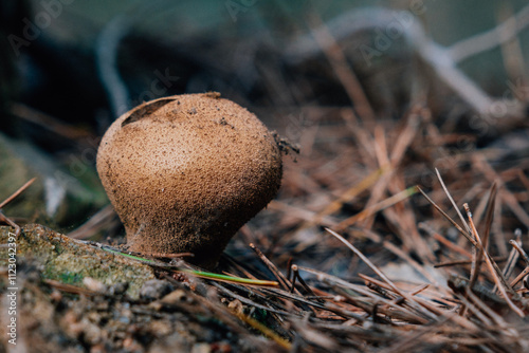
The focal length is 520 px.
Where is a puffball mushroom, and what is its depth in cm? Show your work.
Pixel: (188, 173)
Opposite edges: (106, 190), (279, 154)
Size in pixels = √((279 − 106)² + (190 − 154)²) = 177 px
Physical size ≈ 4.8 cm
Distance from the camera = focal length × physical size / size in pixels = 520 × 4.8 / 177 = 14.1 cm
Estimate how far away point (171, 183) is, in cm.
13.4
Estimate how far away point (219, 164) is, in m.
0.14
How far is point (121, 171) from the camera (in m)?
0.14
